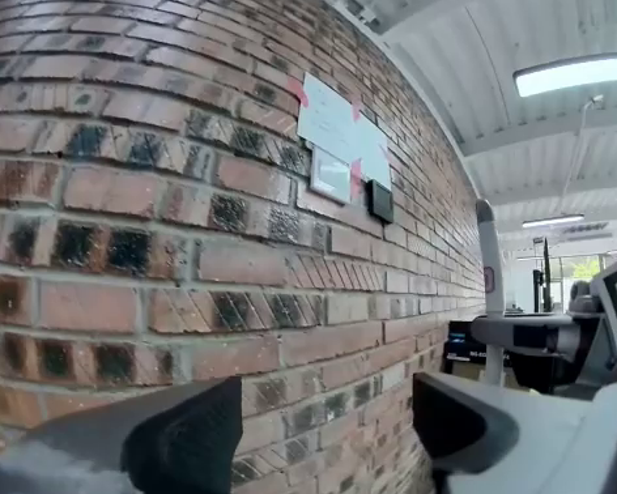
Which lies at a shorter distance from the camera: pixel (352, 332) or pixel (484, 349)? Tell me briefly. Pixel (352, 332) is in front.
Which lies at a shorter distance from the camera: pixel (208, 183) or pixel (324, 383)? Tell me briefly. Pixel (208, 183) is in front.
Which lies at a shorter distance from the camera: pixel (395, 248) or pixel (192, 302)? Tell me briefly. Pixel (192, 302) is in front.
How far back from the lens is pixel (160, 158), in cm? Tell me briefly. Estimated at 20.5 centimeters.
